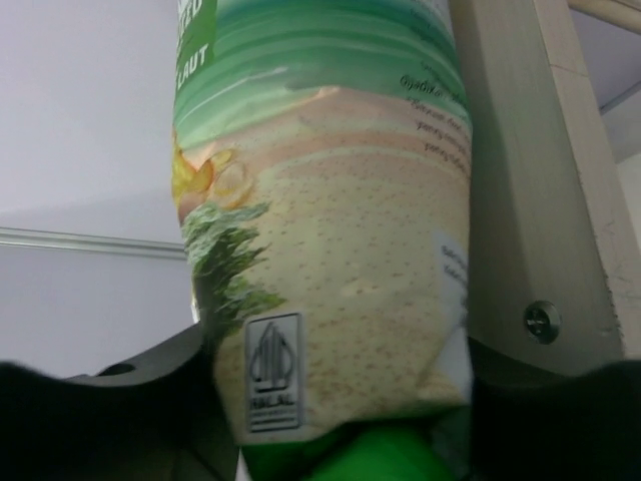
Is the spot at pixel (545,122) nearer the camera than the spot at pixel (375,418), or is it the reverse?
the spot at pixel (375,418)
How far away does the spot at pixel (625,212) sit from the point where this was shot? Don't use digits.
four inches
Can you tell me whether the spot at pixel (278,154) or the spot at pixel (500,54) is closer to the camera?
the spot at pixel (278,154)
